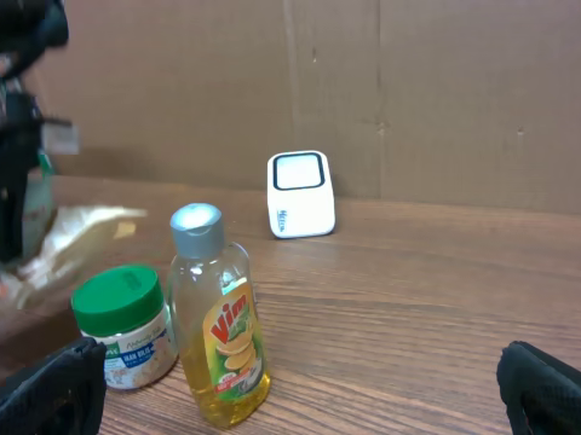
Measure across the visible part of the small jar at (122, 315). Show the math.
True size: about 9.8 cm
Edges: (108, 271), (144, 384)
Size in the image = sqrt((144 - 108)^2 + (384 - 271)^2) = 119 px
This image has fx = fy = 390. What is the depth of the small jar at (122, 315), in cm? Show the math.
Distance from the camera = focal length * true size / size in the image = 390 * 9.8 / 119 = 32.1 cm
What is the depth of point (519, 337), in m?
0.345
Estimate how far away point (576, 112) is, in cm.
49.6
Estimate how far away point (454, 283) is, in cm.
42.3
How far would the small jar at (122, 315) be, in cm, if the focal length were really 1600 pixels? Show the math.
Distance from the camera = focal length * true size / size in the image = 1600 * 9.8 / 119 = 131.8 cm
